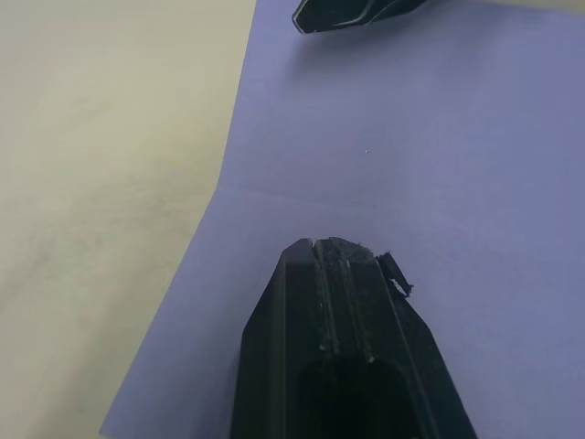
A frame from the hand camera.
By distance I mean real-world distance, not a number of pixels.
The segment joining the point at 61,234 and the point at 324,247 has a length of 0.089 metres.
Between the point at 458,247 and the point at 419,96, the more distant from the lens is the point at 419,96.
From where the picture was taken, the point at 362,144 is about 0.115 metres away.
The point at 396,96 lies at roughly 0.123 metres from the camera.
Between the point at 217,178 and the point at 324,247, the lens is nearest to the point at 324,247.
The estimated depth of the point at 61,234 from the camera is 0.114 metres.
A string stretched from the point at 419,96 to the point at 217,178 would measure 0.074 metres.
